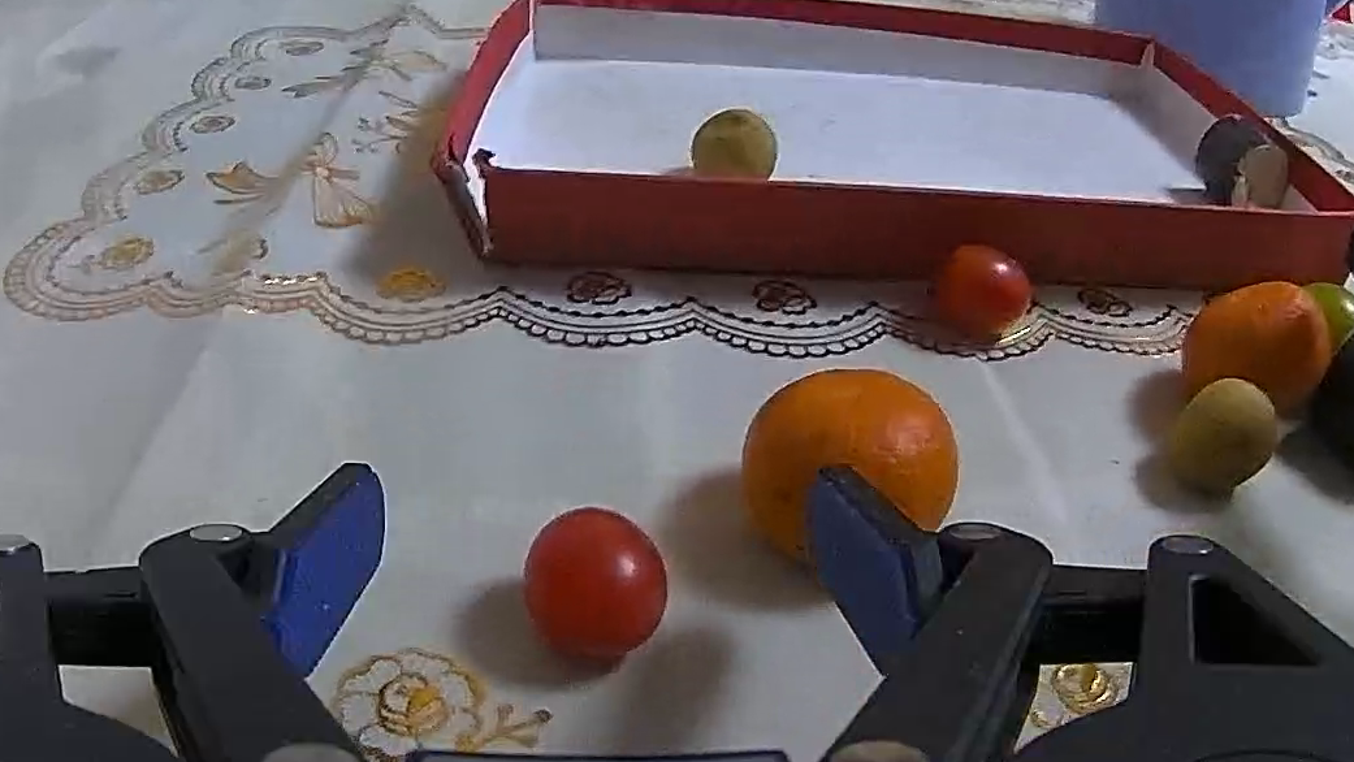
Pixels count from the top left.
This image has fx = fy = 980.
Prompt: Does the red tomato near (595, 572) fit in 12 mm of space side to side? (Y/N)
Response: N

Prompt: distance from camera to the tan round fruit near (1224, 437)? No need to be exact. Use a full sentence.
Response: From the lens, the tan round fruit near (1224, 437) is about 195 mm away.

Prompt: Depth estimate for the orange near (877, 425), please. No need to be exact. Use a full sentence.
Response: The depth of the orange near (877, 425) is 179 mm.

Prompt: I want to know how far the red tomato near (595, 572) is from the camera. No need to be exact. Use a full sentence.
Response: Looking through the camera, the red tomato near (595, 572) is about 158 mm away.

